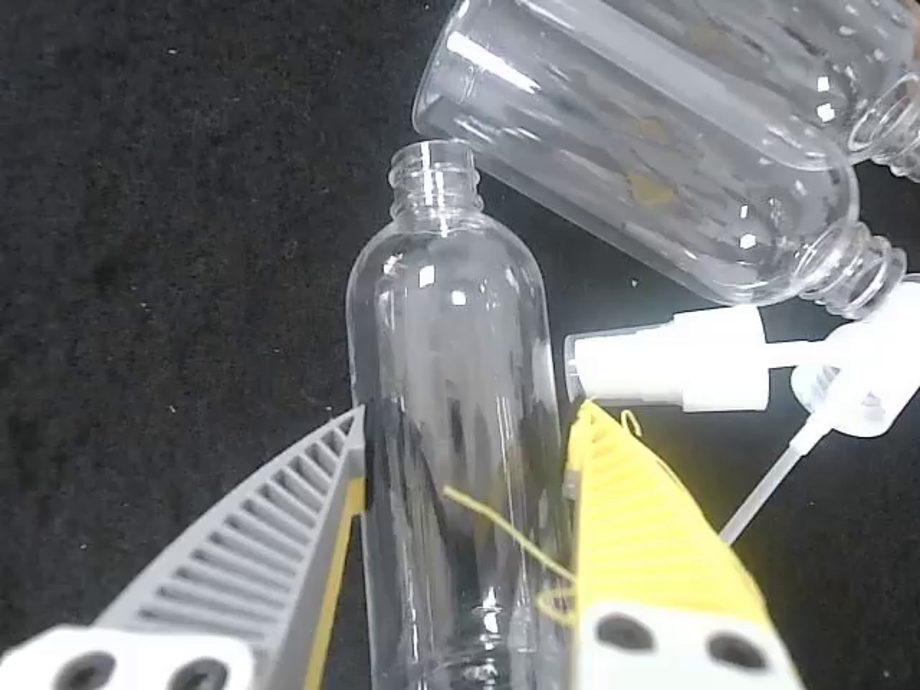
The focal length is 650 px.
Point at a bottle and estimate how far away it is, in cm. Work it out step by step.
Pixel: (585, 111)
Endpoints: (446, 27), (889, 289)
Size in the image = sqrt((889 - 446)^2 + (289 - 27)^2) = 515 px
Actual size: about 11.7 cm
Depth = focal length * actual size / size in the image = 650 * 11.7 / 515 = 14.8 cm
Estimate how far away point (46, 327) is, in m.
0.155
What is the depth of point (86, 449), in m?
0.151
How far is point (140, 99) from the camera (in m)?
0.166
